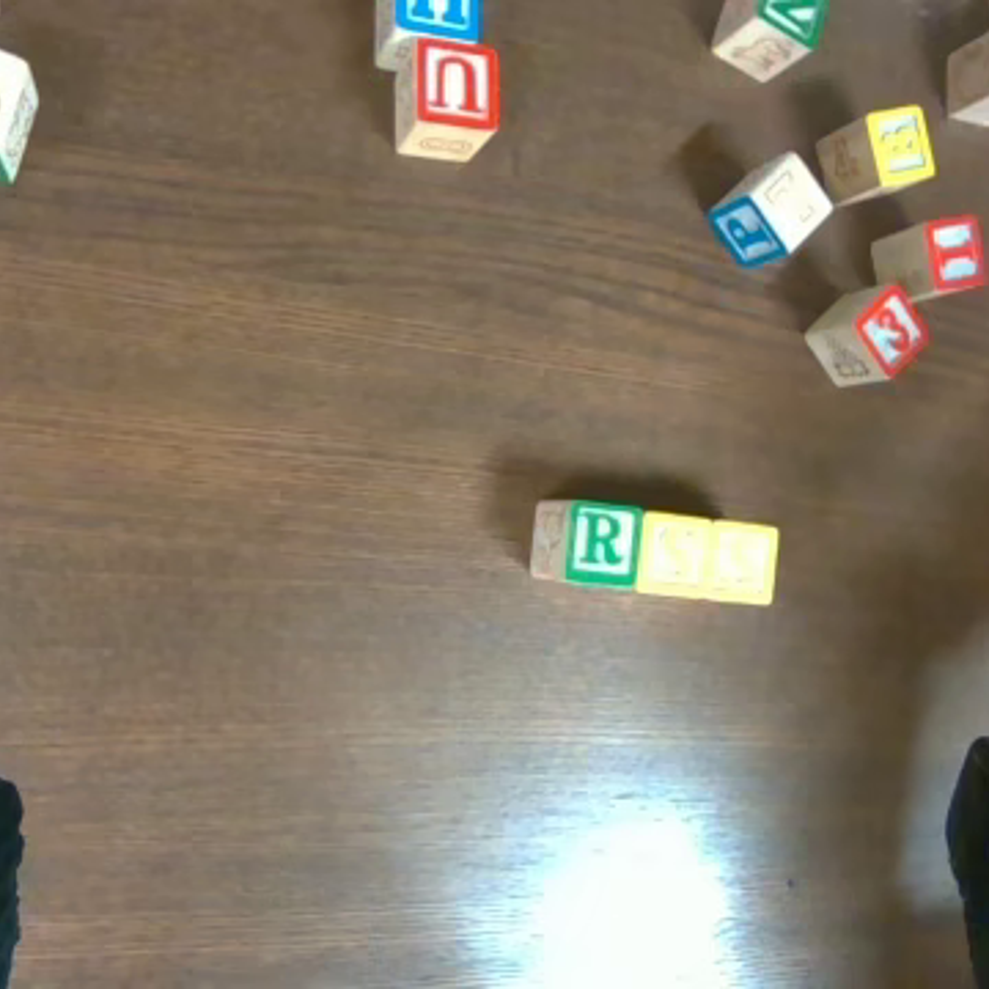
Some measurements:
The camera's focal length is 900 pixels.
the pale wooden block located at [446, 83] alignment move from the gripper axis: left 0.3 centimeters, up 6.5 centimeters
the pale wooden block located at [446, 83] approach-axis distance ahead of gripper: 26.9 centimeters
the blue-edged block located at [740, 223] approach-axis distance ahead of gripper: 30.5 centimeters
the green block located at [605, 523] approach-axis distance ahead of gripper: 21.8 centimeters
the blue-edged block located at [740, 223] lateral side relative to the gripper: right
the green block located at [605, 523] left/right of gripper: right
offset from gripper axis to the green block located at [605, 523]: right 5.5 centimeters, down 8.0 centimeters
